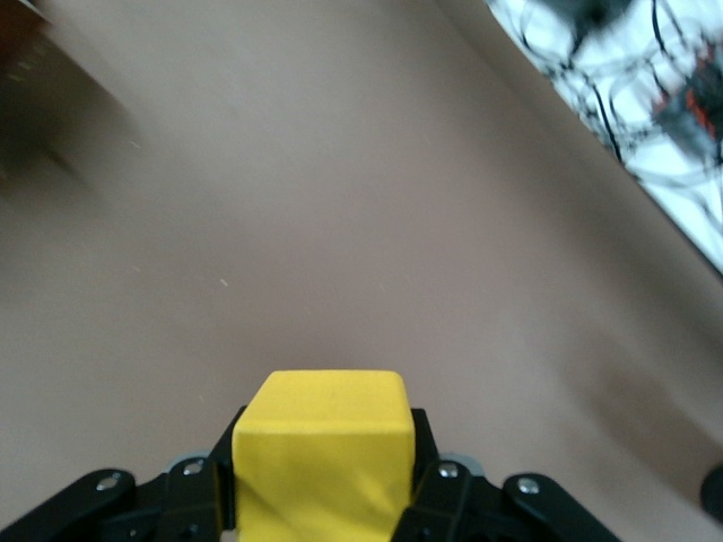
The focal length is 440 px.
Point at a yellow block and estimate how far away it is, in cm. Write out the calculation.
Position in the image: (324, 437)
Opposite edges: (233, 456), (414, 456)
Apparent size = 414 - 233 = 181 px
True size ≈ 4.9 cm
Distance from the camera = focal length × true size / apparent size = 440 × 4.9 / 181 = 11.9 cm
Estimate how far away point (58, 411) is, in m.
0.523
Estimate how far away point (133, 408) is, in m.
0.531
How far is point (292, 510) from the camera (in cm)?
12.0
